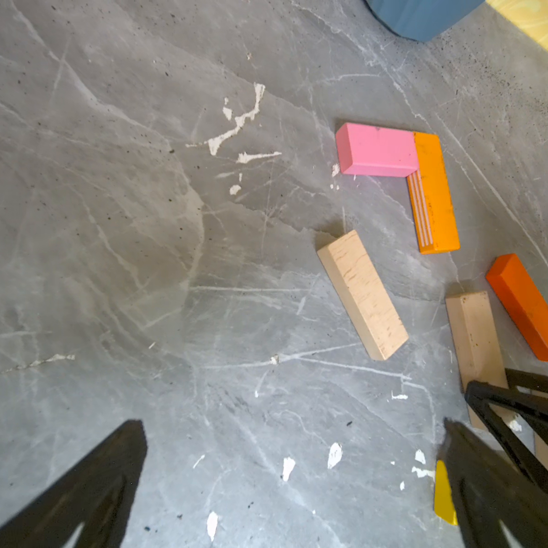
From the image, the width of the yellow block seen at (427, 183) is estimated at 1.2 inches.
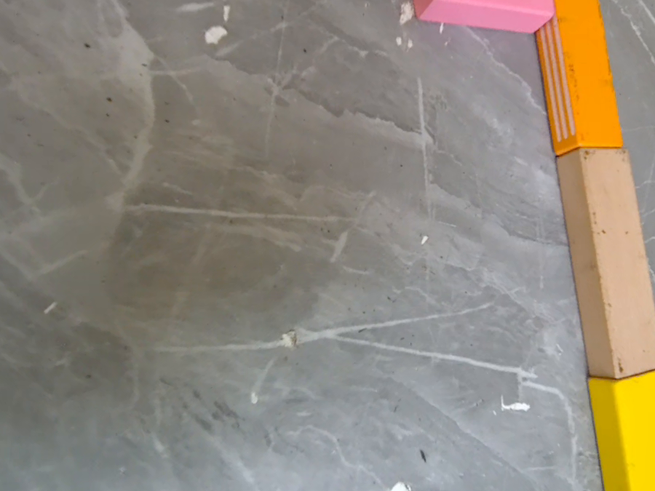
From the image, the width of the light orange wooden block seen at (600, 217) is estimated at 1.3 inches.
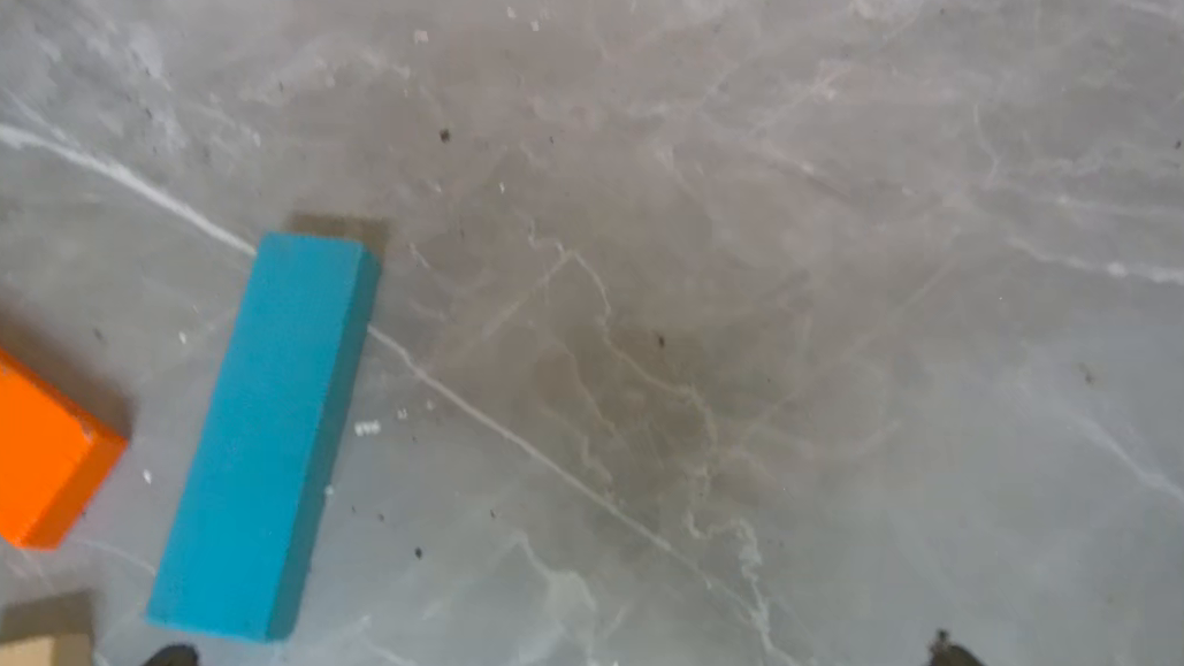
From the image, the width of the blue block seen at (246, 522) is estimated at 1.3 inches.
